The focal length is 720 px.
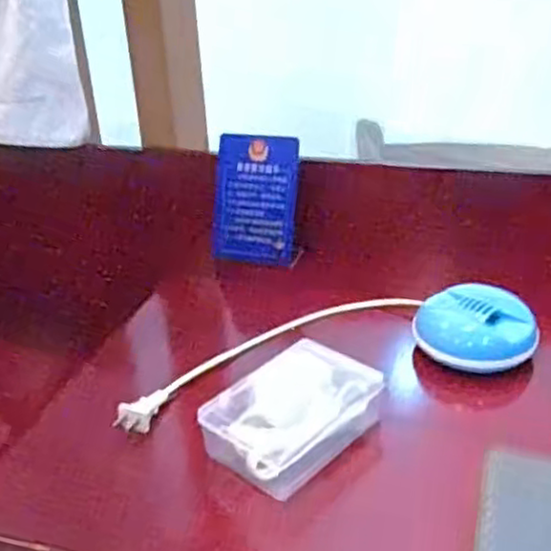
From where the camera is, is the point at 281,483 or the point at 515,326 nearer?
the point at 281,483

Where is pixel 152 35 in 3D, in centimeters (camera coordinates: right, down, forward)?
(-15.1, -29.4, 87.4)

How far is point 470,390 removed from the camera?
690 millimetres

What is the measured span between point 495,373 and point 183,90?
53.9cm

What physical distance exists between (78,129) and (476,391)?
0.51 m

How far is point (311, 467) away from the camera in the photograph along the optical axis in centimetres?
55.9

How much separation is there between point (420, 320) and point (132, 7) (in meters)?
0.50

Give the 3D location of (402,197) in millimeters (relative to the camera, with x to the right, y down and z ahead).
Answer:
(156, -96, 879)

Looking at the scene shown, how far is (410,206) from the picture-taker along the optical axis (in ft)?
2.90

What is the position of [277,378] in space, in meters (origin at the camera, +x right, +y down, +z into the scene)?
(0.002, 0.088, 0.613)

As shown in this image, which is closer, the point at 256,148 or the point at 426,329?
the point at 426,329

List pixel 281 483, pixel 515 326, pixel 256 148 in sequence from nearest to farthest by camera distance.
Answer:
pixel 281 483, pixel 515 326, pixel 256 148

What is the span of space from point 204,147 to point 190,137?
2.7 centimetres

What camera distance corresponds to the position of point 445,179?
34.54 inches

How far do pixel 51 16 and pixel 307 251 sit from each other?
0.39 m

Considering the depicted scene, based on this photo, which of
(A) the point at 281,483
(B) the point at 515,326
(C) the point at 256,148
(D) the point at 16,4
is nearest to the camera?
(A) the point at 281,483

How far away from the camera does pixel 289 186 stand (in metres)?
0.85

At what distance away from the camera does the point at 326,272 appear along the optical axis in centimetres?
88.4

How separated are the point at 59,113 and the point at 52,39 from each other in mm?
86

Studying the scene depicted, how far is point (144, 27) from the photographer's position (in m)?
0.86

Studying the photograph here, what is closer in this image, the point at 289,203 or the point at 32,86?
the point at 32,86

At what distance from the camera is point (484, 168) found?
85.1 centimetres

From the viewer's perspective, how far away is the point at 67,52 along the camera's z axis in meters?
0.74
